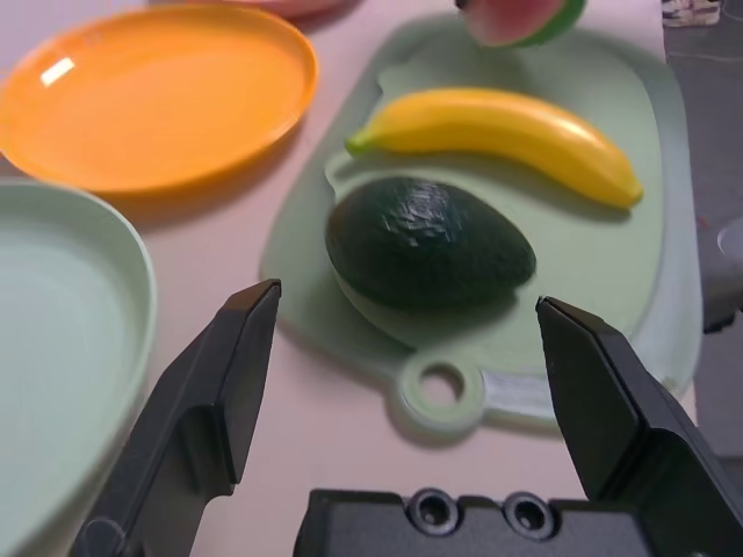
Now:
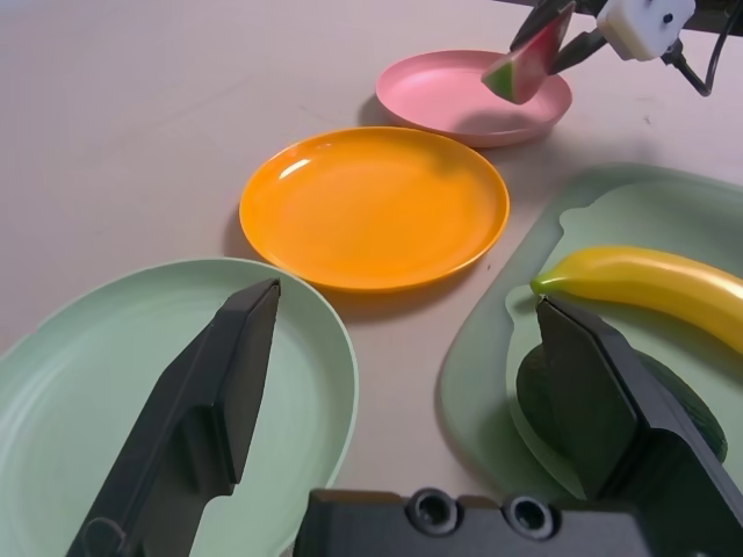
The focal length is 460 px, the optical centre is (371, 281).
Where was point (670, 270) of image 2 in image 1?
[478, 105]
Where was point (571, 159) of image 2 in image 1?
[386, 17]
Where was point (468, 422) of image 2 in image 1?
[295, 301]
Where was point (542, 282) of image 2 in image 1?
[358, 142]
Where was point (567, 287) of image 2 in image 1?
[385, 143]
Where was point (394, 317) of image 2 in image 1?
[205, 212]
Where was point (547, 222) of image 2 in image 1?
[366, 85]
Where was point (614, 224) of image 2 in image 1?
[431, 75]
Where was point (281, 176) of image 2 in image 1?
[45, 80]
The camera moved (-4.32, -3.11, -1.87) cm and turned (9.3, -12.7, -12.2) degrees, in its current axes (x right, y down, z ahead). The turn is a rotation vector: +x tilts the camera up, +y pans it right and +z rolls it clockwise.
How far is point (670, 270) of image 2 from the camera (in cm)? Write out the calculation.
In image 1: (478, 105)
Lens distortion: small
With the camera's turn undone = (478, 105) rotated by (-9.3, 12.7, 12.2) degrees = (615, 213)
Parallax in y = 213 - 270 = -57 px
Pixels from centre = 213 - 281 = -68 px
Depth = (focal length * move down - pixels from centre * move ahead) / parallax = (460 * (-3.11) - (-68) * (-1.87)) / (-57) = (-1430.6 - 127.16) / (-57) = -1557.76 / (-57) = 27.3 cm
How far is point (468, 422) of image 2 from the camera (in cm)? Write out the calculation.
In image 1: (295, 301)
Lens distortion: small
With the camera's turn undone = (295, 301) rotated by (-9.3, 12.7, 12.2) degrees = (386, 370)
Parallax in x = 386 - 468 = -82 px
Pixels from centre = 386 - 371 = 15 px
Depth = (focal length * move right - pixels from centre * move ahead) / parallax = (460 * (-4.32) - 15 * (-1.87)) / (-82) = (-1987.2 - (-28.05)) / (-82) = -1959.15 / (-82) = 23.9 cm
